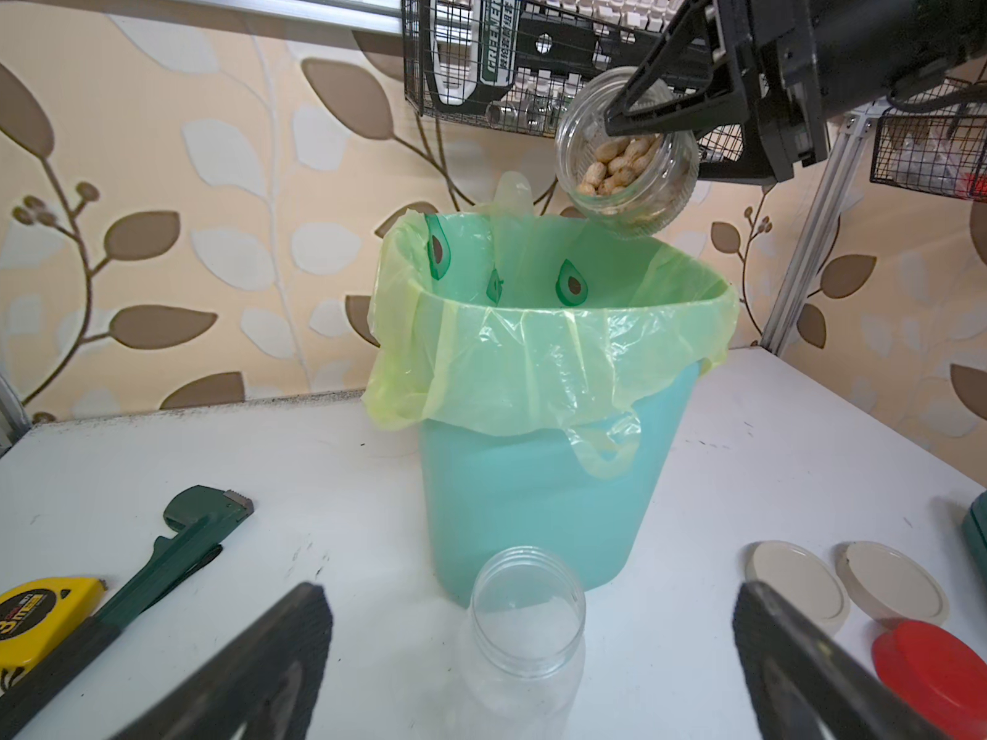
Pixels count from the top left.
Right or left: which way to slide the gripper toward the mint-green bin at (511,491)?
left
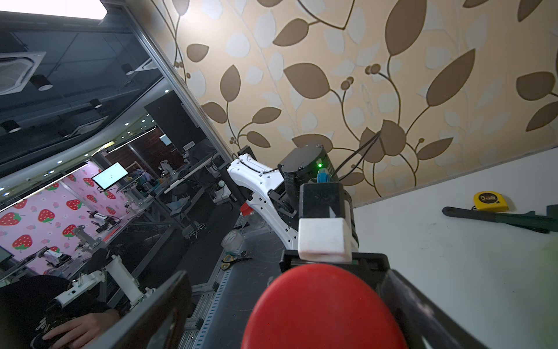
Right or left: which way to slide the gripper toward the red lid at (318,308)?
right
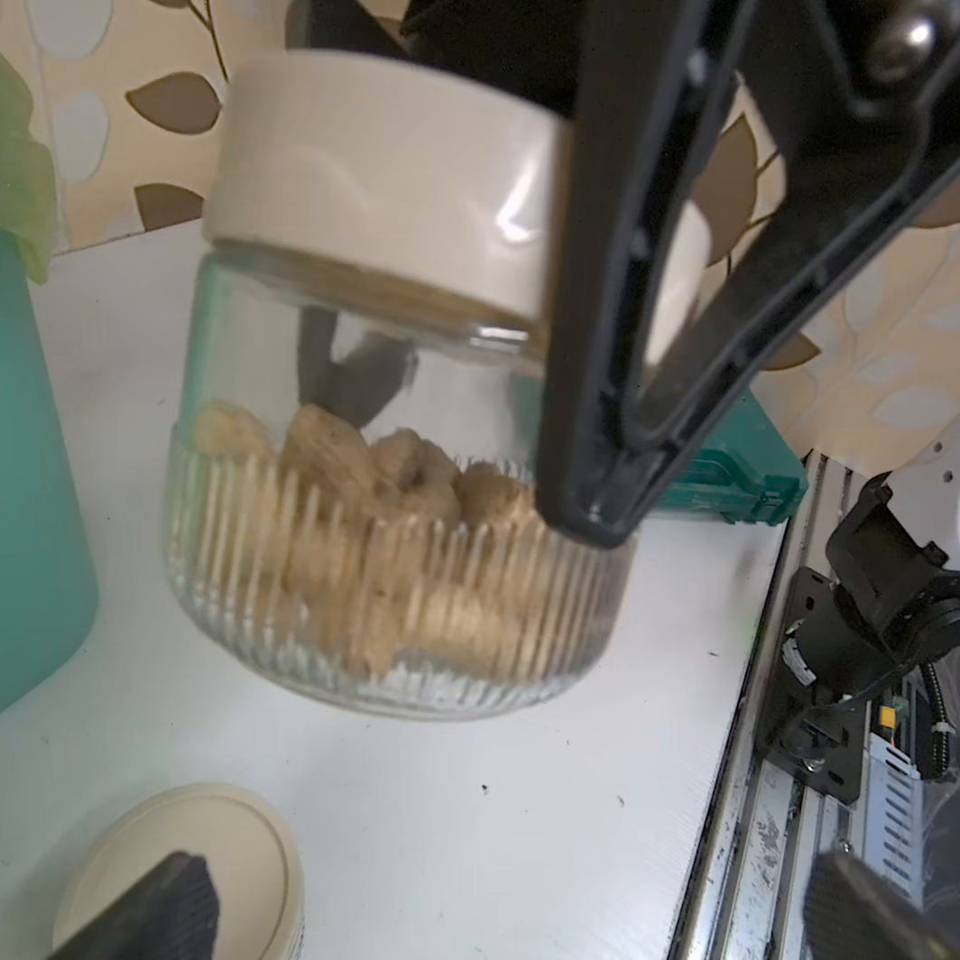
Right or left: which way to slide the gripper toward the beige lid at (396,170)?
left
